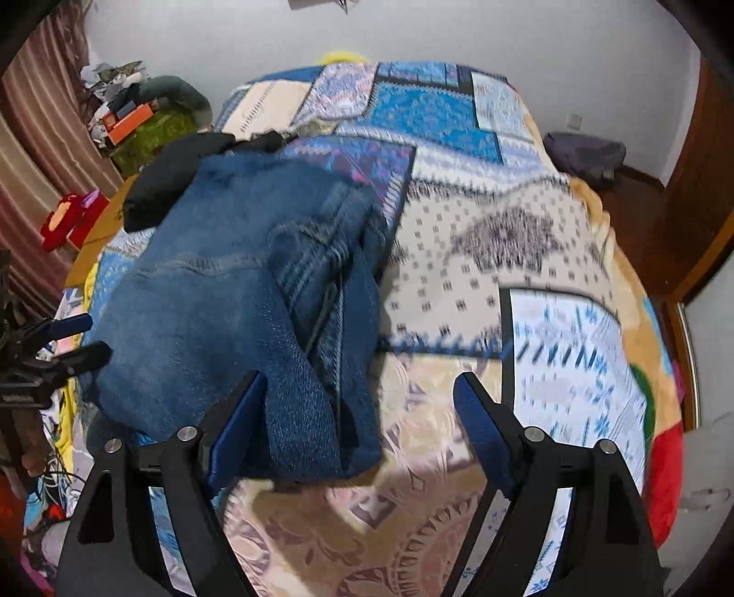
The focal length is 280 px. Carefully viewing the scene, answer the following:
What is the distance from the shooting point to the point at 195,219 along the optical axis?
0.221 m

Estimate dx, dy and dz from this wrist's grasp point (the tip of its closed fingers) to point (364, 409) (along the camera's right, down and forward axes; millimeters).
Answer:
(2, 15, 3)

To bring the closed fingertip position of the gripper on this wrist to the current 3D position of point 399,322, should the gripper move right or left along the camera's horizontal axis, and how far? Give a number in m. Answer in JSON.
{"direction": "right", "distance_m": 0.025}

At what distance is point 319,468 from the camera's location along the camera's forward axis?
0.108m

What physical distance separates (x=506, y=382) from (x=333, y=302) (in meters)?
0.105

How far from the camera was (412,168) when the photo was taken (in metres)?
0.339

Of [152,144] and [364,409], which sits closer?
[364,409]

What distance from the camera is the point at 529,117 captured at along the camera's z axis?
0.446 metres

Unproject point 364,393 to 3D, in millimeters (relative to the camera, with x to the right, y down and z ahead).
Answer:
(3, 45, 137)

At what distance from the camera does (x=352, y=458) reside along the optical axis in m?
0.119

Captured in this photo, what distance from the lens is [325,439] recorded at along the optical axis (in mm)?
110

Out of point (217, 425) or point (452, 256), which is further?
point (452, 256)

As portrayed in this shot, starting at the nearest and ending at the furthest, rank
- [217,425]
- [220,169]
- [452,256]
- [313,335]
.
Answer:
[217,425] → [313,335] → [452,256] → [220,169]

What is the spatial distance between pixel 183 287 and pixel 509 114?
2.179 ft

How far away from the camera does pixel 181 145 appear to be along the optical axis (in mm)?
417

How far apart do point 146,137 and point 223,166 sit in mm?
1488

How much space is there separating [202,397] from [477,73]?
32.38 inches

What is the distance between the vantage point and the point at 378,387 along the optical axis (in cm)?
15.0

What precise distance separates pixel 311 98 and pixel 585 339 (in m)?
0.697

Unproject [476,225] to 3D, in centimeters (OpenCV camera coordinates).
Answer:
(11.2, -7.4, 24.6)

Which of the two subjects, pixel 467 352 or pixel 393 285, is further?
pixel 393 285

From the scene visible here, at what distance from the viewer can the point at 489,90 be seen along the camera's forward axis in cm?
47.0

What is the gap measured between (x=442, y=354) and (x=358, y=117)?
0.509 m

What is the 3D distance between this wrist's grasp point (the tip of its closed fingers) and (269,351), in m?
0.046

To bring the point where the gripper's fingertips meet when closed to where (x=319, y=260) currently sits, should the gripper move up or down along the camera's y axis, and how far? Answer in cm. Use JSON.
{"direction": "up", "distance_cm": 6.1}

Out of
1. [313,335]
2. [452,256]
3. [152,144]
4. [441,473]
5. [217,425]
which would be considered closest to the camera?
[217,425]

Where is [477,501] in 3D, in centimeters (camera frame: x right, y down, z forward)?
(5.9, 9.7, 10.6)
